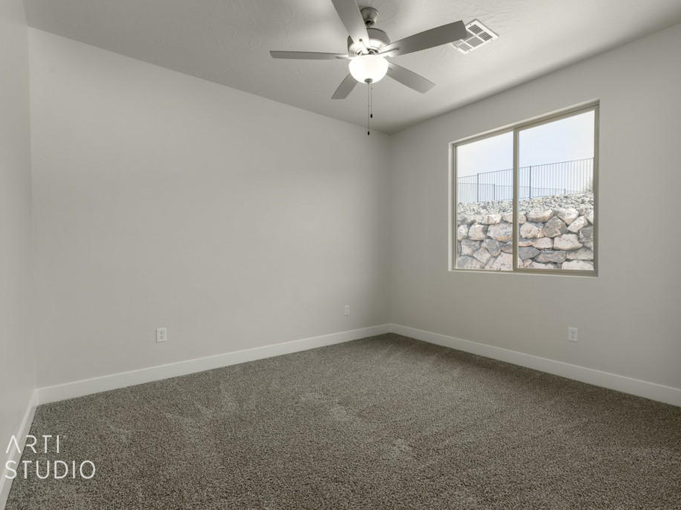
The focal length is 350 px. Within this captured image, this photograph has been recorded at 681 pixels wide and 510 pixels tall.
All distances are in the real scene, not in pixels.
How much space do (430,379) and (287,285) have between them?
1.72m

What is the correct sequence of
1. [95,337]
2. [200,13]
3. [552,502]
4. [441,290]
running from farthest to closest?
[441,290]
[95,337]
[200,13]
[552,502]

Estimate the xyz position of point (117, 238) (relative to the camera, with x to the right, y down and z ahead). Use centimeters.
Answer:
(-173, -13, 283)

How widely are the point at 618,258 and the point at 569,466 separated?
1674mm

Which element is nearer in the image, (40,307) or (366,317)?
(40,307)

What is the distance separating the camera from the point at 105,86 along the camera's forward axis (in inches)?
109

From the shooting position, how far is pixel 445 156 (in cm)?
392

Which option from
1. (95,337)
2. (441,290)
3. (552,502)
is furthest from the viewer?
(441,290)

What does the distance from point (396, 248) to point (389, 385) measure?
7.03 feet

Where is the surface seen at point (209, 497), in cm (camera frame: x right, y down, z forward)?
(-55, 103, 152)

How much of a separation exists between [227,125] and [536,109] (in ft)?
9.29

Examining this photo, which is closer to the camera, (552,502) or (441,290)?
(552,502)

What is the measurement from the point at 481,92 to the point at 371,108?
3.67ft

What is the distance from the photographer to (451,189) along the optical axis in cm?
393

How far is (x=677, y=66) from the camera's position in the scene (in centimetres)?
227

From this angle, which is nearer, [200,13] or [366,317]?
[200,13]

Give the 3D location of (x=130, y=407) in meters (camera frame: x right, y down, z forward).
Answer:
(-1.41, 1.03, 2.45)

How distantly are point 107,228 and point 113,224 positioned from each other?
0.05 metres

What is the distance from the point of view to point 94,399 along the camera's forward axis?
258 centimetres

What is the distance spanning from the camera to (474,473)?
164 cm

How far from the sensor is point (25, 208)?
231cm

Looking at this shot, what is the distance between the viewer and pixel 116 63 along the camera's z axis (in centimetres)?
282

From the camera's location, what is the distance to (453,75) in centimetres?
302
